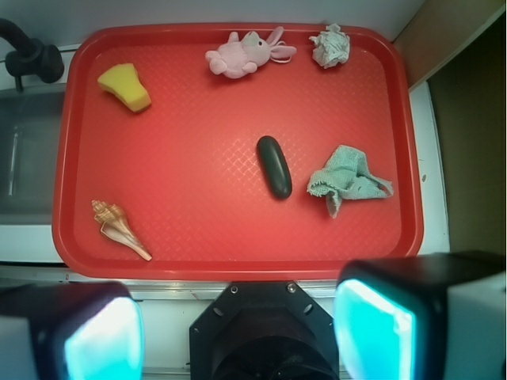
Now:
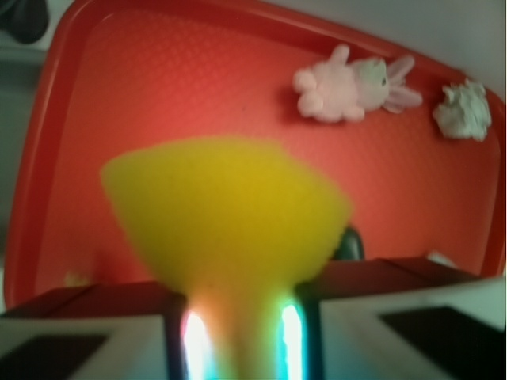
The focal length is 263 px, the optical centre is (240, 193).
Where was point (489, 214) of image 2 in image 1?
[387, 113]
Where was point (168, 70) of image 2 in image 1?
[137, 75]
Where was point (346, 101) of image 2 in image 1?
[240, 60]
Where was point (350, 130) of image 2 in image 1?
[257, 81]
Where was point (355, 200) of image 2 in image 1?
[272, 123]
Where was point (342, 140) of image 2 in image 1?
[253, 88]
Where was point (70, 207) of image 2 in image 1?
[91, 167]
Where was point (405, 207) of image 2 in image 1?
[312, 120]
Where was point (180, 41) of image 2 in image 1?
[142, 58]
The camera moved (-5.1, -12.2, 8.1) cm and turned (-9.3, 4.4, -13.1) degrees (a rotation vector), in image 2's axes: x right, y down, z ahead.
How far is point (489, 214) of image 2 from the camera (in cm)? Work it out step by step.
Same point in image 1: (387, 113)
Lens distortion: too large to triangulate
Depth ~ 21.3 cm
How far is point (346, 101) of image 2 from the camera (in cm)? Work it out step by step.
Same point in image 1: (240, 60)
Lens distortion: small
Corrected for the turn = (240, 60) rotated by (9.3, -4.4, 13.1) degrees = (257, 3)
Shift in y = 3 - 101 = -98 px
Pixels from centre = 3 - 193 = -190 px
Depth = (focal length * move down - pixels from centre * move ahead) / shift = (263 * (-12.2) - (-190) * 8.1) / (-98) = (-3208.6 - (-1539)) / (-98) = -1669.6 / (-98) = 17.0 cm
